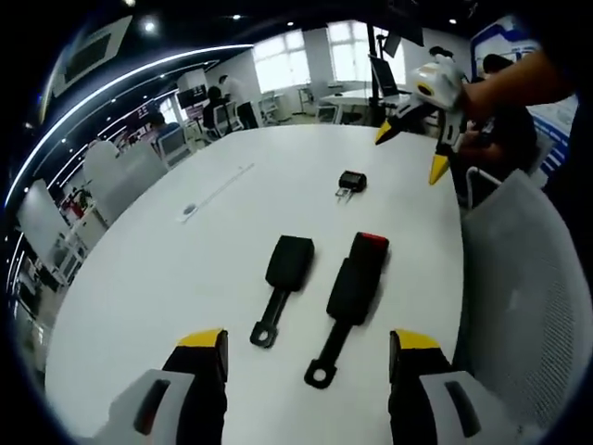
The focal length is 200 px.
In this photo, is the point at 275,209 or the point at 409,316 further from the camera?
the point at 275,209

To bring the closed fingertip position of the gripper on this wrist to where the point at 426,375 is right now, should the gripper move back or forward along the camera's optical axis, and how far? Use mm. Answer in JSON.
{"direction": "back", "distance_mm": 62}

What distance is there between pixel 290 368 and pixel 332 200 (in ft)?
0.978

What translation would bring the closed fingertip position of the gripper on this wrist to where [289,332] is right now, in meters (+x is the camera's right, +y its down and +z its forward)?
(-0.022, 0.058, 0.101)

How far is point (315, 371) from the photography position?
17.7 centimetres

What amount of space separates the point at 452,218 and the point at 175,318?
514 millimetres

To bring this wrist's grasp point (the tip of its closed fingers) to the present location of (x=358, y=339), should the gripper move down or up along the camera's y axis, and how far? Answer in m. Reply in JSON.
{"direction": "down", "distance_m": 0.061}

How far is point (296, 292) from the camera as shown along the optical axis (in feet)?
0.831

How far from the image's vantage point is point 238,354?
0.201 metres

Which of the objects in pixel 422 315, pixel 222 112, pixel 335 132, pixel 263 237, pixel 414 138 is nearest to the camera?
pixel 422 315

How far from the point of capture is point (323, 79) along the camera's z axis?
328.3 cm

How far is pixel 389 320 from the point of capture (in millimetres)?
206

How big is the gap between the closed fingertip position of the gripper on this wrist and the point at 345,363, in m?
0.113

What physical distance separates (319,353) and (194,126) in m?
4.162

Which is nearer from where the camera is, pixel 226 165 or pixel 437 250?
pixel 437 250

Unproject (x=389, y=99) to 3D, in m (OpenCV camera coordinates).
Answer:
(0.413, -0.659, 0.721)

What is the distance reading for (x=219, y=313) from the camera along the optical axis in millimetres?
244

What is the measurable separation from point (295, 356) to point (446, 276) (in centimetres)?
23.1

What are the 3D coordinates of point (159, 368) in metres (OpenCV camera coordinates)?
(-0.215, 0.198, 0.181)

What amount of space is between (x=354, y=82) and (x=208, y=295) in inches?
180.02

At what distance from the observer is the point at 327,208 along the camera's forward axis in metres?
0.363

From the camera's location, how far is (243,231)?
13.93 inches

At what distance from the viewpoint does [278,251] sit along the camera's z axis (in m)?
0.268

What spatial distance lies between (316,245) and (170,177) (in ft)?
2.479

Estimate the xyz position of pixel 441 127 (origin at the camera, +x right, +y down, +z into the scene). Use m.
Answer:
(0.206, -0.163, 0.209)

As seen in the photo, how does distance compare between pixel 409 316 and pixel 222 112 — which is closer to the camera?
pixel 409 316

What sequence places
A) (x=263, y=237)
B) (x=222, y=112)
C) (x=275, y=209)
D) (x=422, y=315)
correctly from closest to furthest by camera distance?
(x=422, y=315) < (x=263, y=237) < (x=275, y=209) < (x=222, y=112)
